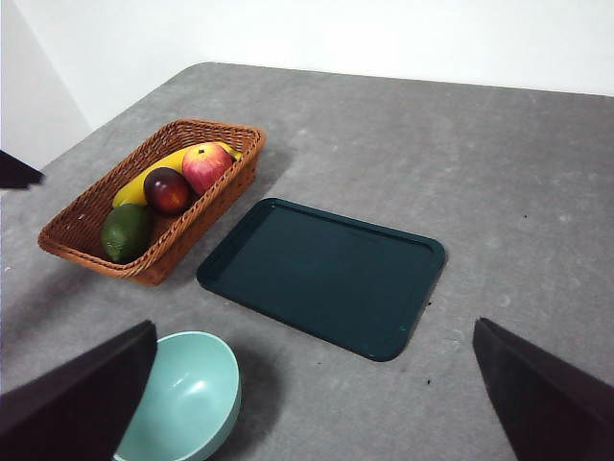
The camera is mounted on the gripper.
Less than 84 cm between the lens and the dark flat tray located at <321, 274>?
Yes
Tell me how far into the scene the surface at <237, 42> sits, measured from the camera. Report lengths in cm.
91.7
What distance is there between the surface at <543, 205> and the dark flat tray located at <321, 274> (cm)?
27.4
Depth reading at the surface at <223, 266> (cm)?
53.0
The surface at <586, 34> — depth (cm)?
60.1
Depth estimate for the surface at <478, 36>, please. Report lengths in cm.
67.6
